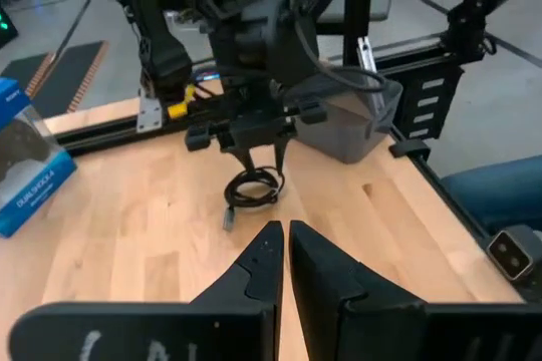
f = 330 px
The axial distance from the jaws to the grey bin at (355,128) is 36.8 centimeters.
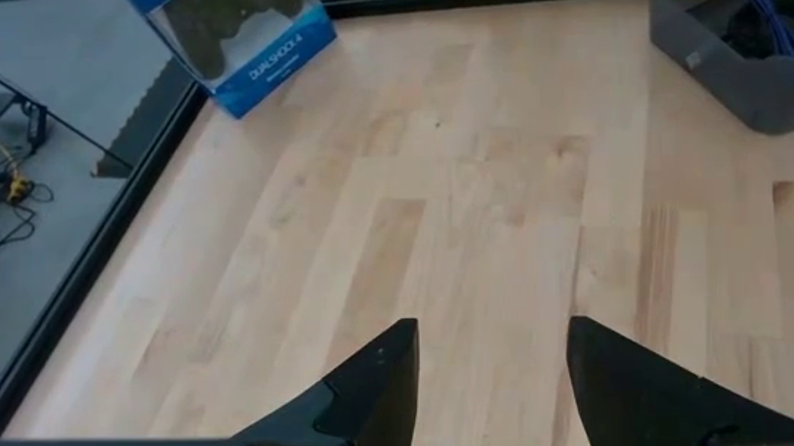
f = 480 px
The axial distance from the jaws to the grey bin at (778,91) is 27.7 centimeters.
